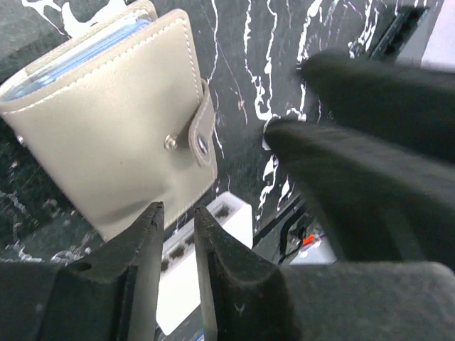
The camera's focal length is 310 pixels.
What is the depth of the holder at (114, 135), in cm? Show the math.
Actual size ≈ 7.7 cm
Opposite edges: (54, 181), (197, 62)
Apparent size = √((197 − 54)² + (181 − 62)²) = 186 px
Distance = focal length × actual size / apparent size = 310 × 7.7 / 186 = 12.8 cm
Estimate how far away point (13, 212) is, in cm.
13.1
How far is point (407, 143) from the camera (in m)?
0.108
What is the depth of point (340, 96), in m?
0.111
